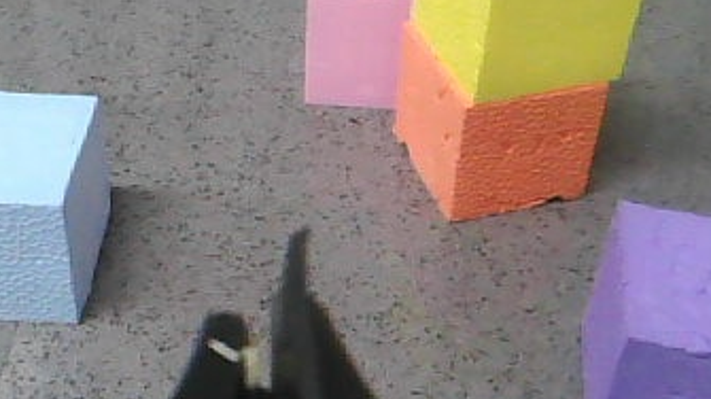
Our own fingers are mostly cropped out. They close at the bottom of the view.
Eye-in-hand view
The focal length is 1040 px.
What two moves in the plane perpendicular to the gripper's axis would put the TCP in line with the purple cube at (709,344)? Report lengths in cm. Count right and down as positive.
[12.7, 9.8]
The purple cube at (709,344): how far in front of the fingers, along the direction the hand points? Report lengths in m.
0.159
